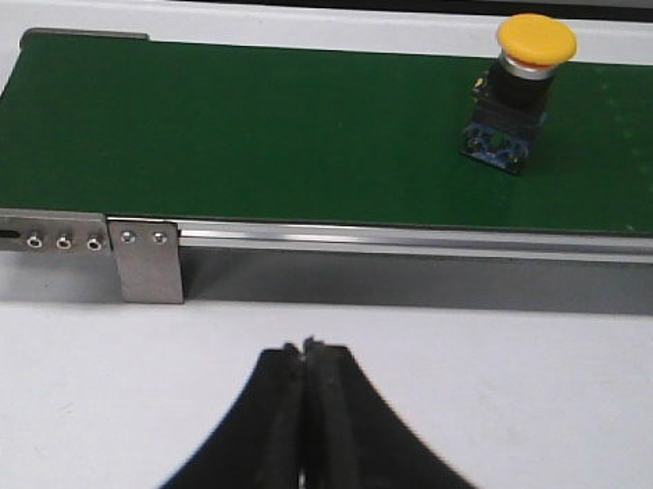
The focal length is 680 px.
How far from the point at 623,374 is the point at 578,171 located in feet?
0.38

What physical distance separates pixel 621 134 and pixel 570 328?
119 mm

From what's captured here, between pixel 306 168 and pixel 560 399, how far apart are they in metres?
0.18

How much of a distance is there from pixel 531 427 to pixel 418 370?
63 mm

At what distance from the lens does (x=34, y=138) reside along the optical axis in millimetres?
364

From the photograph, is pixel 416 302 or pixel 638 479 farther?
pixel 416 302

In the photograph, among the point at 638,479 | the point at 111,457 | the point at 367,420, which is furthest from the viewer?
the point at 638,479

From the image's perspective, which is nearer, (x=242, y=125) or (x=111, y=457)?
(x=111, y=457)

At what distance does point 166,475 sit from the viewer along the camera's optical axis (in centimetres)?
32.5

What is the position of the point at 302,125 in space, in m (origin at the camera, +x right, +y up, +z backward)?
(-0.014, 0.068, -0.391)

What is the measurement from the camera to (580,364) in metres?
0.39

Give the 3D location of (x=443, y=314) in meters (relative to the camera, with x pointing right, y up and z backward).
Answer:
(0.068, -0.041, -0.402)

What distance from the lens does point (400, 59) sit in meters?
0.44

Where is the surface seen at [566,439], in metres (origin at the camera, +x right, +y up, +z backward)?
(0.123, -0.100, -0.359)

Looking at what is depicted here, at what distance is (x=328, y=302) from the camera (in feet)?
1.31

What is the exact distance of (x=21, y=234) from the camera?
333mm

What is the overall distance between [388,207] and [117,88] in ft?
0.58

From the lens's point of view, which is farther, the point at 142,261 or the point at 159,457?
the point at 142,261

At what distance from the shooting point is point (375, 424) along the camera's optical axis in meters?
0.09

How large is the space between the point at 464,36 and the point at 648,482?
0.38 metres

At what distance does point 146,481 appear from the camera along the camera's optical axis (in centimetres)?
32.3

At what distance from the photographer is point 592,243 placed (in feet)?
1.18

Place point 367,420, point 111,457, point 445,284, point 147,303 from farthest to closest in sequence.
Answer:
point 445,284 > point 147,303 > point 111,457 > point 367,420
